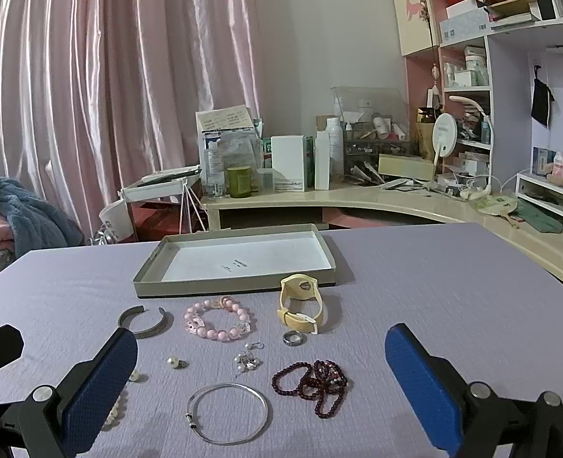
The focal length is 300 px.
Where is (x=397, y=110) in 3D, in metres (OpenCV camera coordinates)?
(0.520, -0.526, 1.193)

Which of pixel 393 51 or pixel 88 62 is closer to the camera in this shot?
pixel 88 62

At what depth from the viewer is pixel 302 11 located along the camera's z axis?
1.090 metres

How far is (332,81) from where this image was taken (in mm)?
1208

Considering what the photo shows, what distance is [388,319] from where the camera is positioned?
1.111 feet

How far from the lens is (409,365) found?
8.6cm

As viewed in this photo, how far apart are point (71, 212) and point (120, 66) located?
0.719 metres

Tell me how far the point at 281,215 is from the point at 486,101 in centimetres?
84.9

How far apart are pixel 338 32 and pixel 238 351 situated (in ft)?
4.464

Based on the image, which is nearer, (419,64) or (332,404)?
(332,404)

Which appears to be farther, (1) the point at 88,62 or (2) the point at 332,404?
(1) the point at 88,62

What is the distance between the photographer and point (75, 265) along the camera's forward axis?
52.1 cm

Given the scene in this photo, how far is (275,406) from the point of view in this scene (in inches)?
9.15

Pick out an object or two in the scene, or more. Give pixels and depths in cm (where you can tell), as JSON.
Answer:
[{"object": "cluttered desk", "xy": [359, 198], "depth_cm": 91.4}, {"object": "dark red bead strand", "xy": [313, 384]}, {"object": "pink bead bracelet", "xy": [220, 317]}, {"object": "ring", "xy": [292, 339]}, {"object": "yellow band", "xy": [300, 305]}, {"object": "dark cuff", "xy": [144, 322], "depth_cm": 35.0}]

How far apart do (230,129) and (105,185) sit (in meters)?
0.612

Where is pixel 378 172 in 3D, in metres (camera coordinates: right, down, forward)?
(0.372, -0.216, 1.091)

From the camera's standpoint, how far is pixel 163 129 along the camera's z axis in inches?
44.07

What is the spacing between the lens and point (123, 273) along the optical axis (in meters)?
0.485
